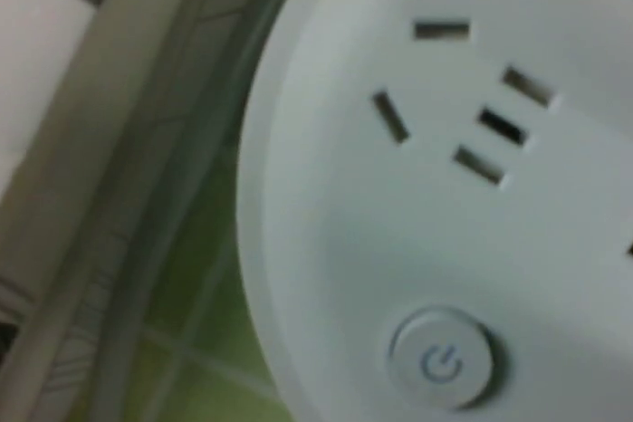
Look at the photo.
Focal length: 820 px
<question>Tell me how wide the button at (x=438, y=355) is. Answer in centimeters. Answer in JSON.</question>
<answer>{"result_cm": 1.6}</answer>
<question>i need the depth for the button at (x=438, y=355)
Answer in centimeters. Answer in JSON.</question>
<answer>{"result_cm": 12.2}</answer>
